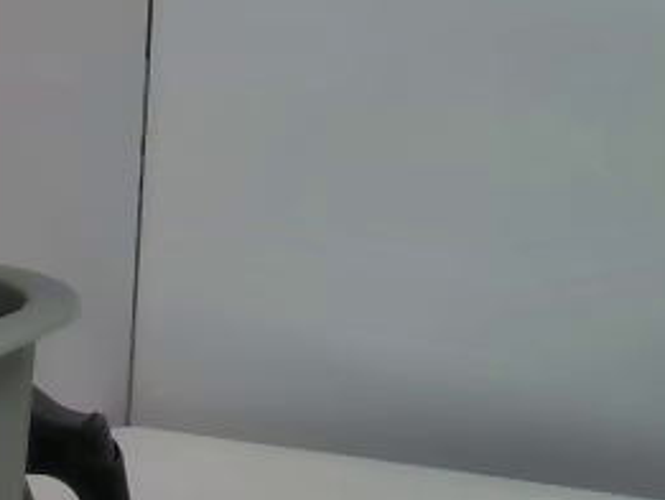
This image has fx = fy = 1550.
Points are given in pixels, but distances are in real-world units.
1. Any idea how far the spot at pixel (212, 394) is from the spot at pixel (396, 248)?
14 centimeters
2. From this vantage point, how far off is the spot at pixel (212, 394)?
91 centimeters
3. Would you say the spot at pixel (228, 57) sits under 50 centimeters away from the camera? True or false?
false
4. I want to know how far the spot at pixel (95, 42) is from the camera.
84 centimeters
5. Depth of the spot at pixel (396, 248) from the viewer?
88 centimeters
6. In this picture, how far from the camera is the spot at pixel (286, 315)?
90 centimeters
